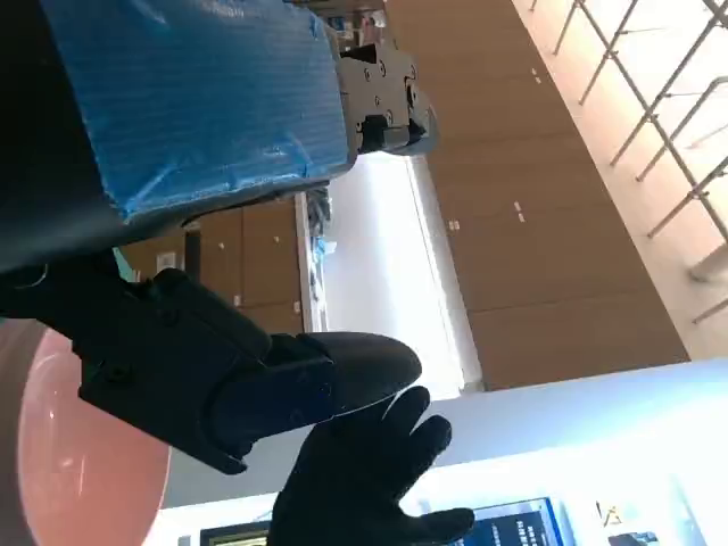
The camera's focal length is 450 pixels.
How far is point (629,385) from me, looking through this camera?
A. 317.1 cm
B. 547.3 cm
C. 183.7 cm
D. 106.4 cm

D

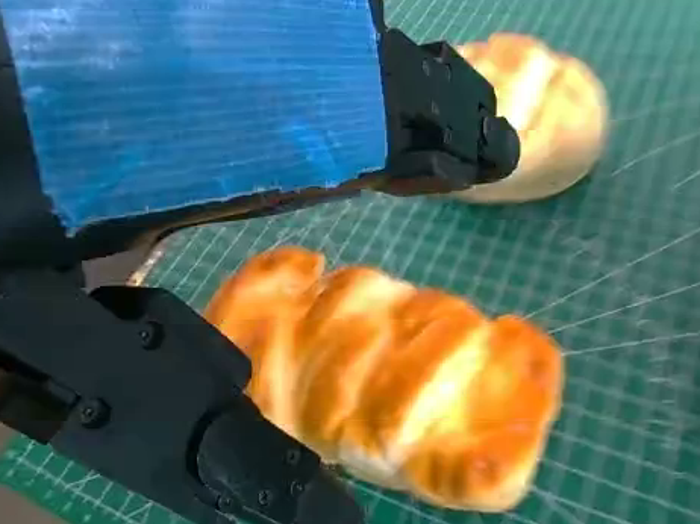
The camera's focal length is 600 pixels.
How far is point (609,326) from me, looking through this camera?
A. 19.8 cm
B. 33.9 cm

A

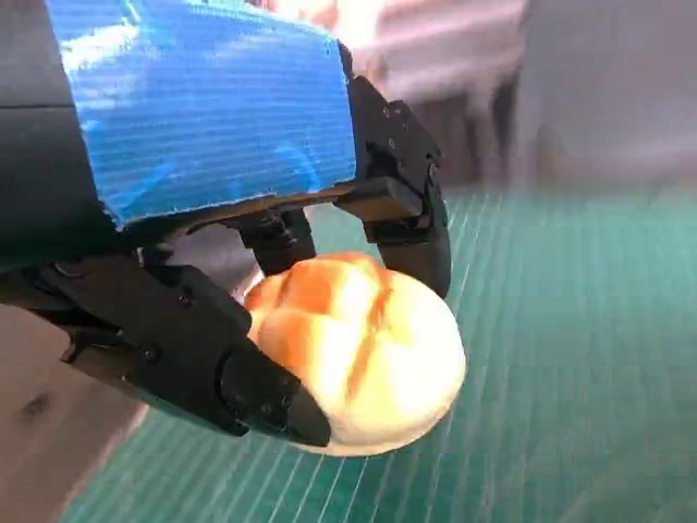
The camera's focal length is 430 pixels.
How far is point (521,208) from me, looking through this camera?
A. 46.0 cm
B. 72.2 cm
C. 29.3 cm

C

